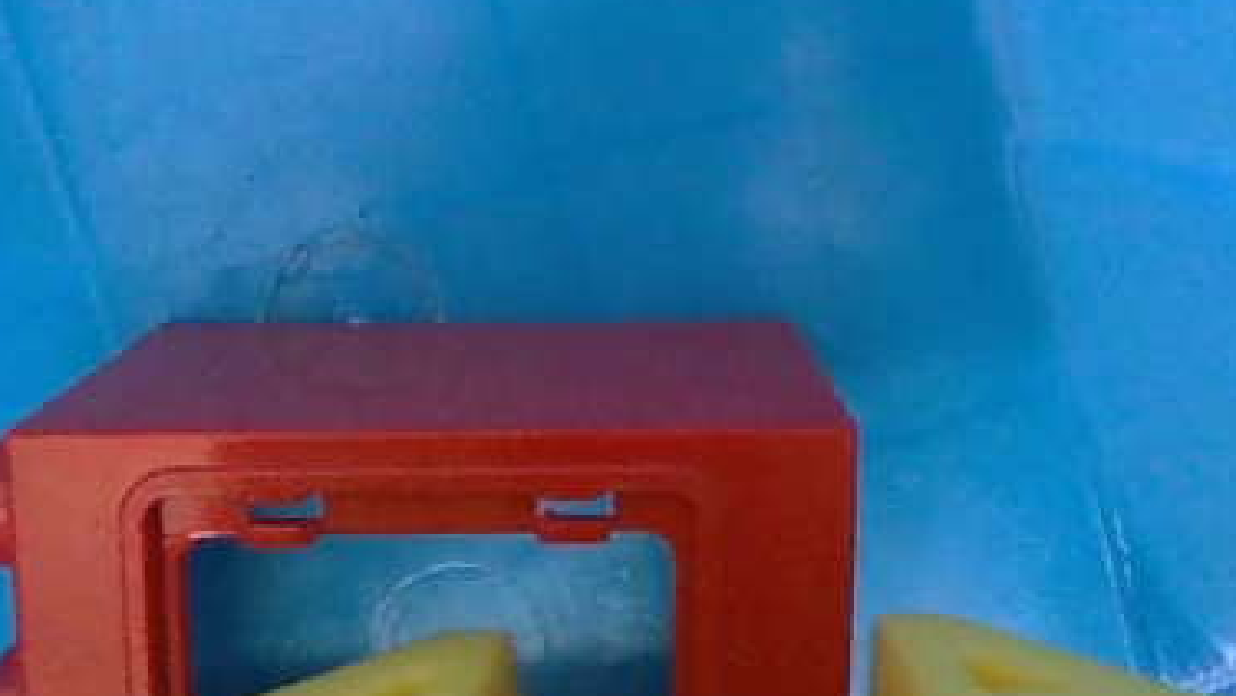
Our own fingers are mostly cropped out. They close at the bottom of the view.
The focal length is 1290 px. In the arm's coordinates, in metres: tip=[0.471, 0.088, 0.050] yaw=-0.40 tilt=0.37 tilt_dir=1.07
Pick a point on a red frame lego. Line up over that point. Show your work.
Red frame lego: pixel (716, 437)
Going straight down, the gripper lands at: (694, 680)
Gap right in the picture ≈ 0.002 m
Gap up in the picture ≈ 0.019 m
Picture right, in the arm's axes = (cos(yaw), sin(yaw)) = (cos(-0.40), sin(-0.40)) = (0.921, -0.389)
Picture up, in the arm's axes = (-sin(yaw), cos(yaw)) = (0.389, 0.921)
Move = gap right · picture right + gap up · picture up = 0.002 · (0.921, -0.389) + 0.019 · (0.389, 0.921) = (0.009, 0.017) m
Target = tip + move = (0.471, 0.088) + (0.009, 0.017) = (0.480, 0.105) m
Distance to move = √(0.009² + 0.017²) = 0.019 m
Lined up already (within 0.02 m)? 0.019 < 0.02, so yes
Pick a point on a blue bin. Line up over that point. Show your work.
Blue bin: pixel (196, 1)
Going straight down, the gripper lands at: (694, 680)
Gap right in the picture ≈ -0.042 m
Gap up in the picture ≈ 0.052 m
Picture right, in the arm's axes = (cos(yaw), sin(yaw)) = (cos(-0.40), sin(-0.40)) = (0.921, -0.389)
Picture up, in the arm's axes = (-sin(yaw), cos(yaw)) = (0.389, 0.921)
Move = gap right · picture right + gap up · picture up = -0.042 · (0.921, -0.389) + 0.052 · (0.389, 0.921) = (-0.018, 0.064) m
Target = tip + move = (0.471, 0.088) + (-0.018, 0.064) = (0.453, 0.152) m
Distance to move = √((-0.018)² + 0.064²) = 0.066 m
Lined up already (within 0.02 m)? 0.066 ≥ 0.02, so no
